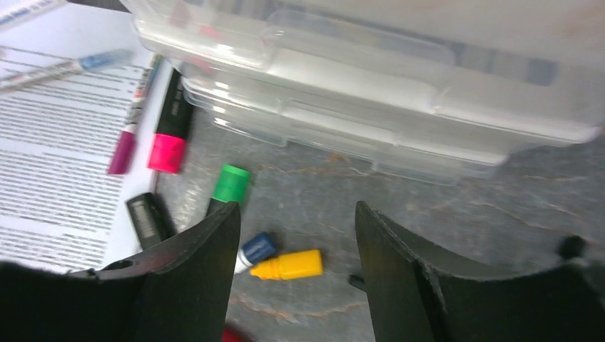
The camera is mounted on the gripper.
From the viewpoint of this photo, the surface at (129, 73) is 12 inches away.
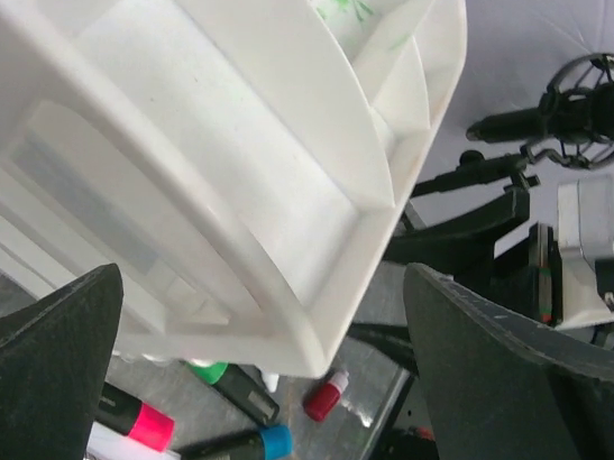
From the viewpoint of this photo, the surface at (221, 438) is 16 inches away.
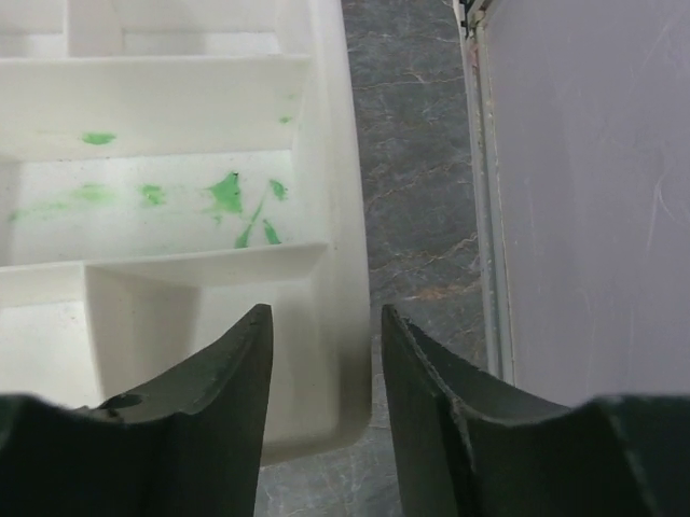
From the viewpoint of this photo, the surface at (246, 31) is 7 inches away.
